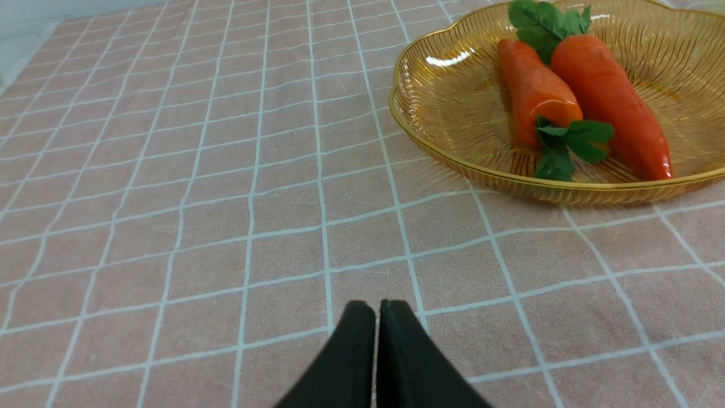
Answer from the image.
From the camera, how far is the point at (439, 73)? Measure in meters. Approximately 0.406 meters.
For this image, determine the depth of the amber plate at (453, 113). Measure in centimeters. Maybe 38.2 centimeters.
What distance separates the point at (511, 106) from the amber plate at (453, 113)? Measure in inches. I'd say 1.6 inches.
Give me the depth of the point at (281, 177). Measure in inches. I'd estimate 14.1 inches.
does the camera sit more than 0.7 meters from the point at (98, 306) no
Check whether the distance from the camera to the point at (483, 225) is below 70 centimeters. yes
